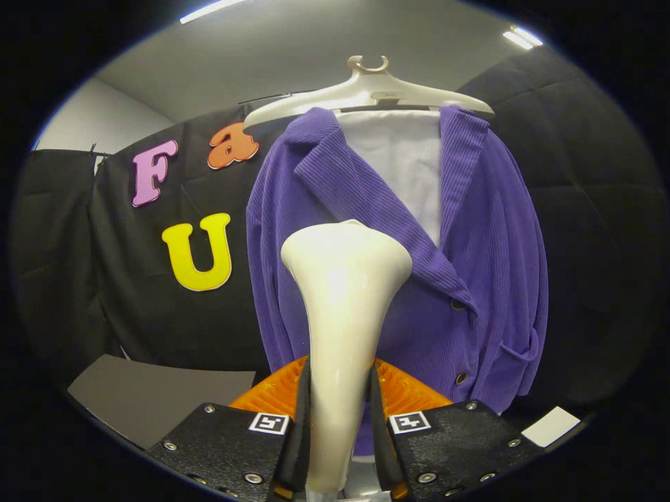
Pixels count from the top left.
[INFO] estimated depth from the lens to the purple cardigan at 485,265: 22 centimetres
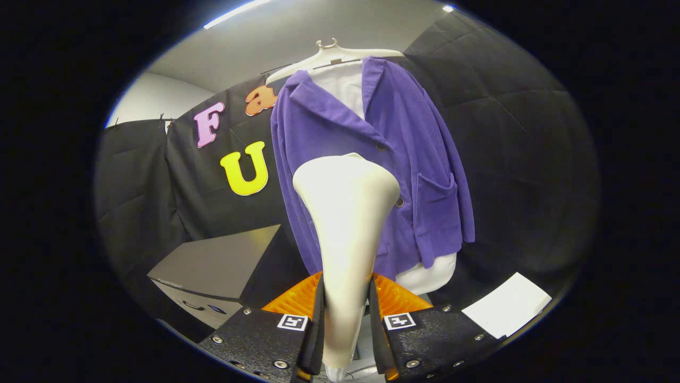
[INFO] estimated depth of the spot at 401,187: 33 centimetres
